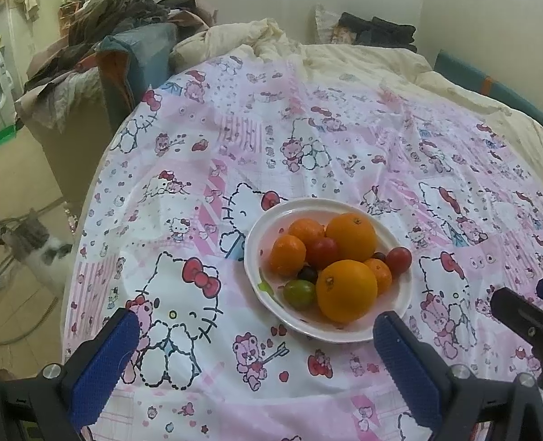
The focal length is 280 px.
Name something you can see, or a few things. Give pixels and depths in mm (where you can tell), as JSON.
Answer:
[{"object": "cat", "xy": [37, 245]}, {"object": "green fruit", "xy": [299, 294], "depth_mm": 269}, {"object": "white plate", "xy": [261, 231], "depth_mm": 323}]

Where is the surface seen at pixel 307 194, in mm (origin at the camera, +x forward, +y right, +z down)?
(399, 52, -38)

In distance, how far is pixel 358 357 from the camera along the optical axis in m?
0.24

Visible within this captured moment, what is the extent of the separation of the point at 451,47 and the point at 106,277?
78.04 inches

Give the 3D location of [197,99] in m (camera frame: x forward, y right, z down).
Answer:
(0.473, -0.135, -0.228)

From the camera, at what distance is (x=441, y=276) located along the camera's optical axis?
0.31 m

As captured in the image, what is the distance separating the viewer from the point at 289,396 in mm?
207

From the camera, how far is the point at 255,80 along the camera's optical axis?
0.64m

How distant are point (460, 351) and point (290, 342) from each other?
204mm

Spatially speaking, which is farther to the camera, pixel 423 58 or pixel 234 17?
pixel 234 17

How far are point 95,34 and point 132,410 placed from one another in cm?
91.9

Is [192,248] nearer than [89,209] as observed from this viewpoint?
Yes

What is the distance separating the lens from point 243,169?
1.367ft

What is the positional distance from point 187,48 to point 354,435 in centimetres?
91.4

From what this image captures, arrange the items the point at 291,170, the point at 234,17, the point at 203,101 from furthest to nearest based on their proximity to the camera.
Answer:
the point at 234,17 > the point at 203,101 > the point at 291,170

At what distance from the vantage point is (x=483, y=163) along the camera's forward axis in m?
0.56

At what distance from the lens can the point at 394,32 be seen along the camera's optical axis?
121.9 centimetres

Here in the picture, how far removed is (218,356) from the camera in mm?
218
